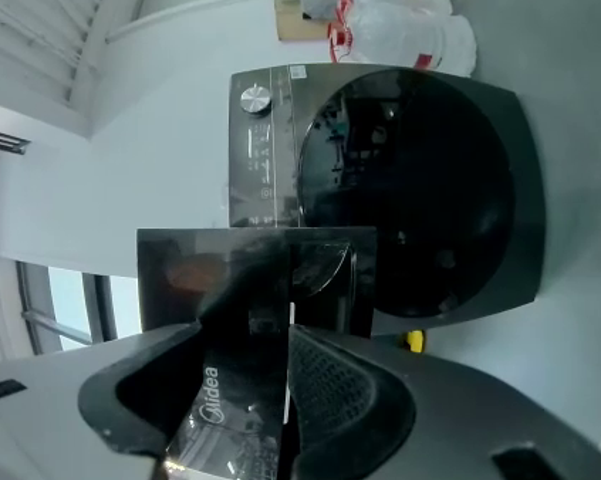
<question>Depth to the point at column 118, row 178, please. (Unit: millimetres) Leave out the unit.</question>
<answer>1165</answer>
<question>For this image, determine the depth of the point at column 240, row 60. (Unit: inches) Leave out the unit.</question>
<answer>45.9</answer>
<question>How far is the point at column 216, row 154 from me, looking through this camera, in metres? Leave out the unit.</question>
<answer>1.217</answer>
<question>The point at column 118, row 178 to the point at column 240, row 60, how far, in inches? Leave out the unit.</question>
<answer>49.1</answer>
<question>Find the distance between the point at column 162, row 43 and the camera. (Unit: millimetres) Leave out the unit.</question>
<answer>1087</answer>
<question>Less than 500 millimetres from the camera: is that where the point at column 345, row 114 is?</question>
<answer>yes</answer>
